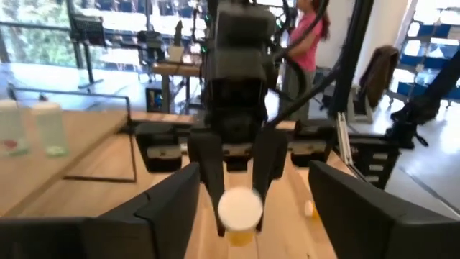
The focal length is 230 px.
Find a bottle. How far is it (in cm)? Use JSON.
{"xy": [13, 139], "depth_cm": 26.6}
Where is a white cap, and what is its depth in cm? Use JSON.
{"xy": [240, 208], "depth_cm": 14.0}
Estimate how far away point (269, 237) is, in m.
0.38
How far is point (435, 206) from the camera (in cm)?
188.4
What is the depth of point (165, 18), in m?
3.45
